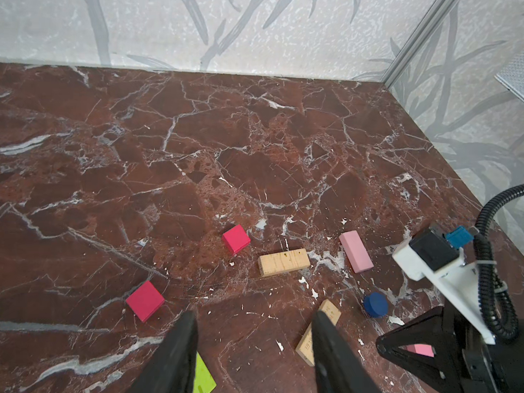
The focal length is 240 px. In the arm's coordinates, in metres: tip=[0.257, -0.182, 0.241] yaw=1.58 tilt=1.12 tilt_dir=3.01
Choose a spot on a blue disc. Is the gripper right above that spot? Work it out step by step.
Blue disc: at (375, 304)
Where the gripper would land: (196, 364)
Gap right in the image: about 0.246 m
Gap up in the image: about 0.066 m
Image right, in the arm's axes = (cos(yaw), sin(yaw)) = (cos(1.58), sin(1.58)) = (-0.009, 1.000)
Image up, in the arm's axes = (-sin(yaw), cos(yaw)) = (-1.000, -0.009)
Move = gap right * image right + gap up * image up = 0.246 * (-0.009, 1.000) + 0.066 * (-1.000, -0.009) = (-0.068, 0.245) m
Target = tip + move = (0.257, -0.182) + (-0.068, 0.245) = (0.189, 0.063) m
Length of the move = sqrt((-0.068)^2 + 0.245^2) = 0.254 m
Lined up (within 0.02 m)? 0.254 >= 0.02, so no
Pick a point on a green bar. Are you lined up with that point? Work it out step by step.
Green bar: at (202, 381)
Where the gripper would land: (196, 364)
Gap right in the image: about 0.008 m
Gap up in the image: about -0.014 m
Image right, in the arm's axes = (cos(yaw), sin(yaw)) = (cos(1.58), sin(1.58)) = (-0.009, 1.000)
Image up, in the arm's axes = (-sin(yaw), cos(yaw)) = (-1.000, -0.009)
Move = gap right * image right + gap up * image up = 0.008 * (-0.009, 1.000) + (-0.014) * (-1.000, -0.009) = (0.014, 0.008) m
Target = tip + move = (0.257, -0.182) + (0.014, 0.008) = (0.271, -0.174) m
Length of the move = sqrt(0.014^2 + 0.008^2) = 0.016 m
Lined up (within 0.02 m)? 0.016 < 0.02, so yes
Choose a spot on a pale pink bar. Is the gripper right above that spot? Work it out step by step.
Pale pink bar: at (355, 251)
Where the gripper would land: (196, 364)
Gap right in the image: about 0.233 m
Gap up in the image: about 0.141 m
Image right, in the arm's axes = (cos(yaw), sin(yaw)) = (cos(1.58), sin(1.58)) = (-0.009, 1.000)
Image up, in the arm's axes = (-sin(yaw), cos(yaw)) = (-1.000, -0.009)
Move = gap right * image right + gap up * image up = 0.233 * (-0.009, 1.000) + 0.141 * (-1.000, -0.009) = (-0.143, 0.232) m
Target = tip + move = (0.257, -0.182) + (-0.143, 0.232) = (0.114, 0.050) m
Length of the move = sqrt((-0.143)^2 + 0.232^2) = 0.273 m
Lined up (within 0.02 m)? 0.273 >= 0.02, so no
